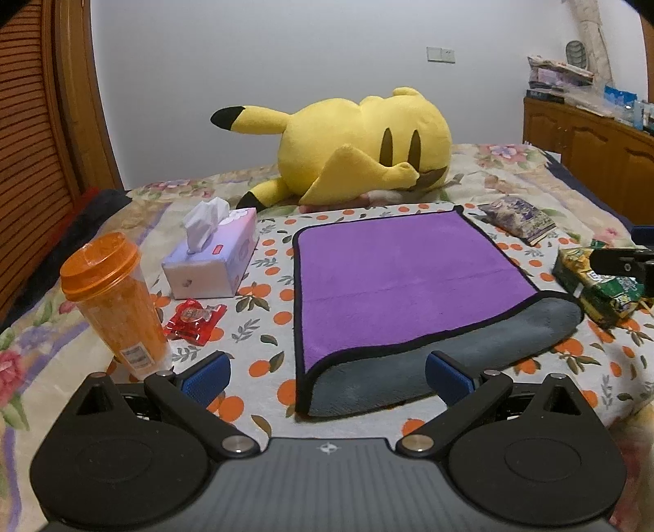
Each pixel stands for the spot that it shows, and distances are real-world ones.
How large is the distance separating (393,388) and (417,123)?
54.1 centimetres

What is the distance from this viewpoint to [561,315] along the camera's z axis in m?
0.247

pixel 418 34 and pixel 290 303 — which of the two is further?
pixel 418 34

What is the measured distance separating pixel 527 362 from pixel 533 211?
337mm

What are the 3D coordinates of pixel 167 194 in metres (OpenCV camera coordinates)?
(-0.469, -0.258, 0.761)

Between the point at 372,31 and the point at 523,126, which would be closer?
the point at 372,31

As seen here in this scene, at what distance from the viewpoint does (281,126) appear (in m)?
0.567

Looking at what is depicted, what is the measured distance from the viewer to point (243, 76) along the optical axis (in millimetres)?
1290

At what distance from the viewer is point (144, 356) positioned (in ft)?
0.803

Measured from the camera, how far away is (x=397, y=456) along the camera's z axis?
56 mm

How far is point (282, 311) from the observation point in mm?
335

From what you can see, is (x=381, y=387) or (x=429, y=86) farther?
(x=429, y=86)

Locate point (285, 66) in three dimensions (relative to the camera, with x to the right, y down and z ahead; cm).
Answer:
(-23.3, -113.3, 128.6)

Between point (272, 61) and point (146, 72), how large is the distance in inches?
29.13

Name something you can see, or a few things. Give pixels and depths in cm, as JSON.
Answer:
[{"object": "red wrapper", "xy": [194, 319], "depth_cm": 31.2}, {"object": "purple towel", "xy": [392, 278], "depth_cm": 36.1}, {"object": "tissue box", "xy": [212, 257], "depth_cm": 33.6}, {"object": "yellow plush toy", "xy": [347, 151], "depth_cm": 49.1}, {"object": "orange bottle", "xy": [114, 302], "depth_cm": 20.5}]

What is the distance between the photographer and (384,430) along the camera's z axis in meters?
0.210

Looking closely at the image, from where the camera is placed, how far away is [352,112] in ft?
1.866

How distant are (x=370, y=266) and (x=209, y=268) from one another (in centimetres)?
19.9
